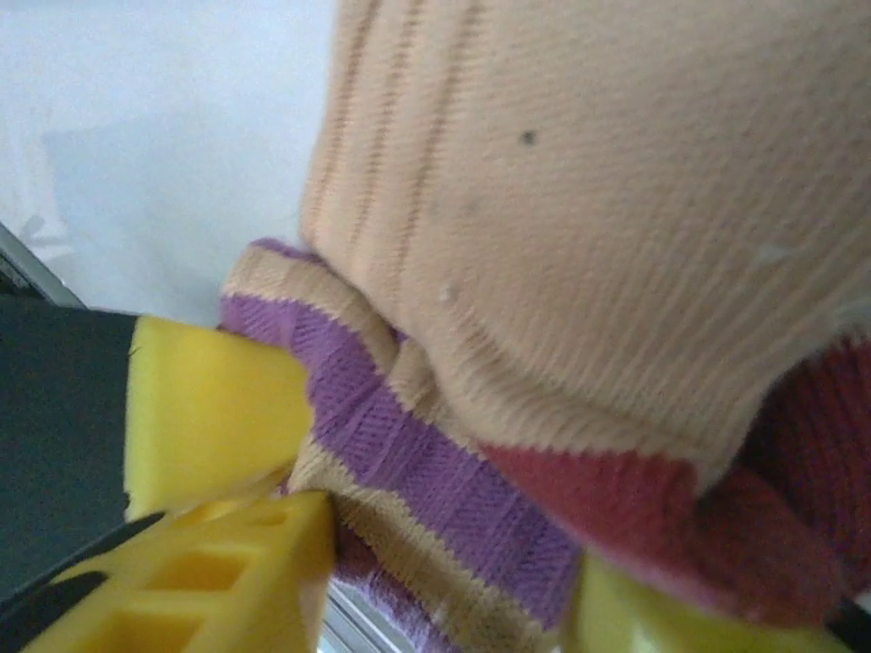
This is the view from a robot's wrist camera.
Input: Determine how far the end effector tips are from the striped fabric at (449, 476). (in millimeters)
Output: 13 millimeters.
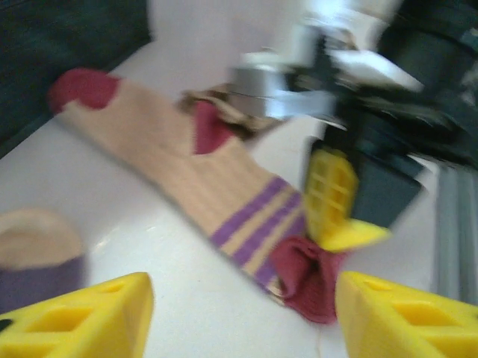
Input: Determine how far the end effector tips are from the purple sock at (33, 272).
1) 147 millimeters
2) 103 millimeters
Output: 1
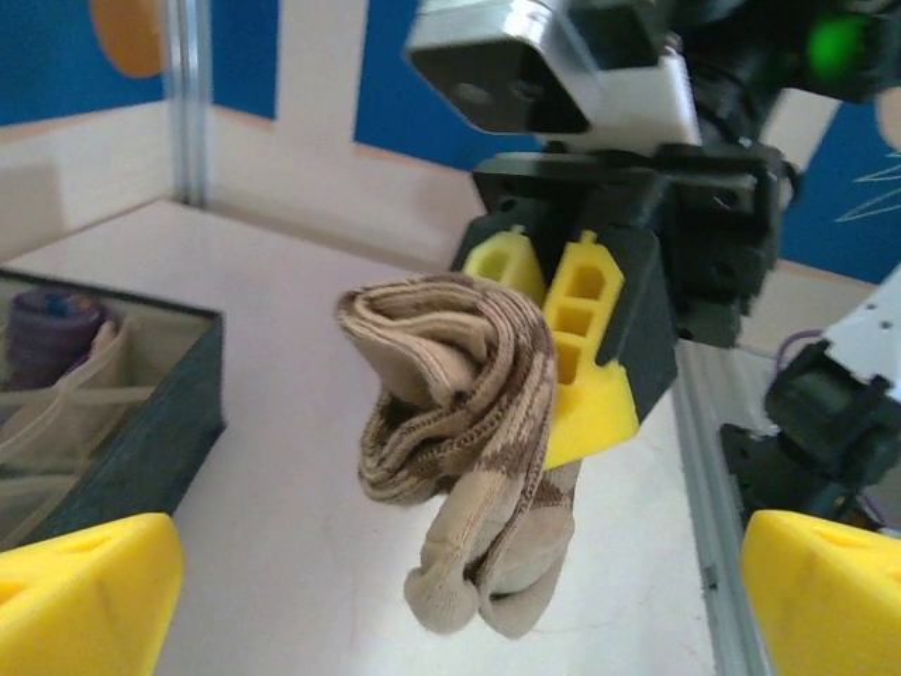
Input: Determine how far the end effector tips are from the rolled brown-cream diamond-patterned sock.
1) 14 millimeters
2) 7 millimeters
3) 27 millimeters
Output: 3
